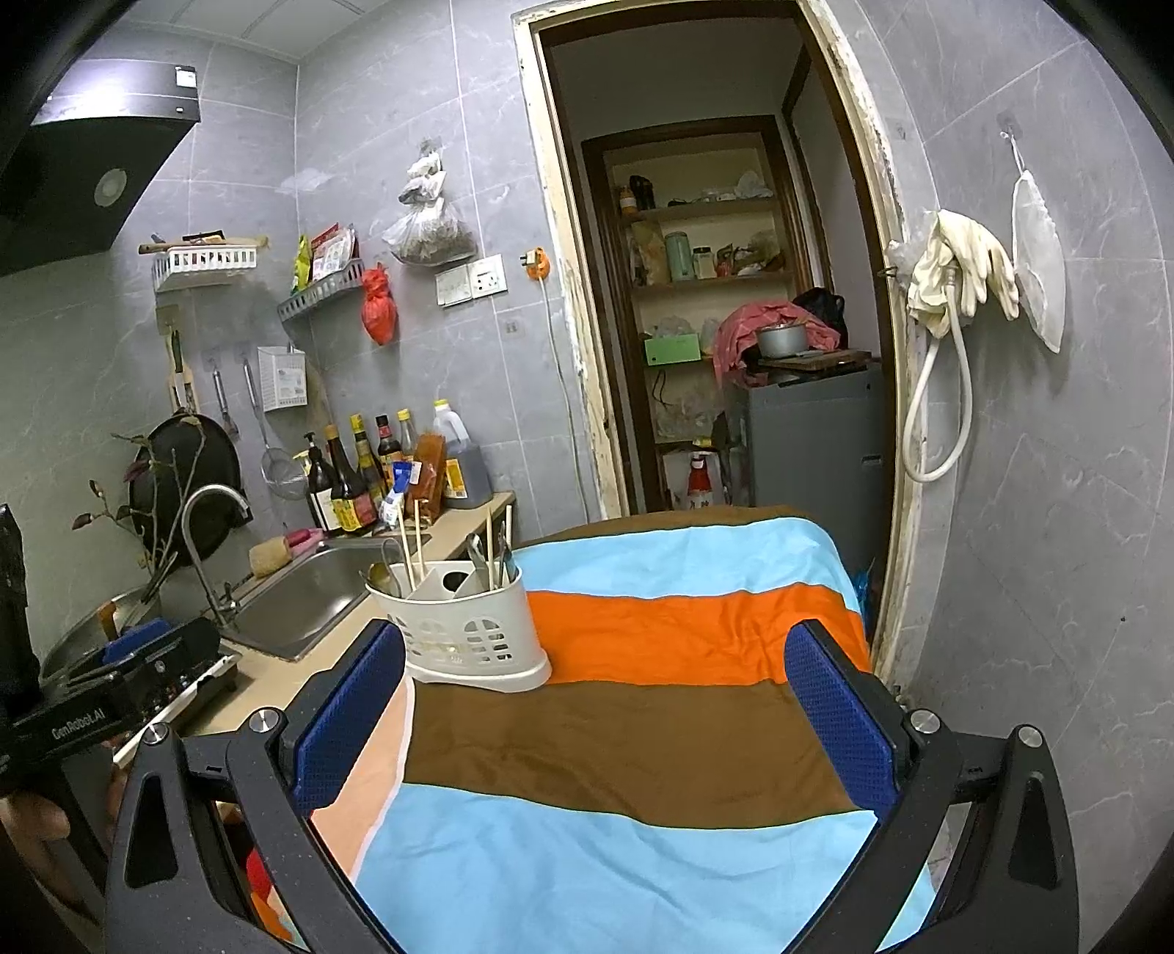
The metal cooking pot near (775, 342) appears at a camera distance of 142 centimetres.
